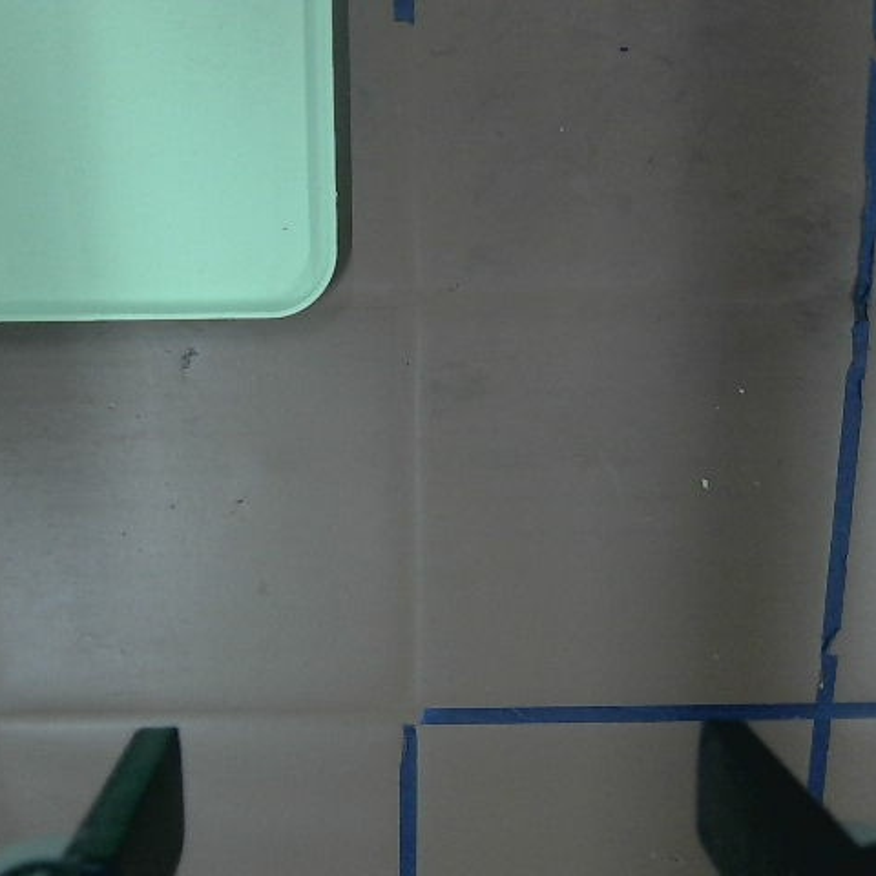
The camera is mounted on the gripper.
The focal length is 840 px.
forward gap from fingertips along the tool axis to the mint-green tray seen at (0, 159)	11.2 in.
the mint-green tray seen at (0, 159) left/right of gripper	Left.
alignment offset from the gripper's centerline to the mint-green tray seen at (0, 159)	Left: 7.9 in and up: 6.8 in.
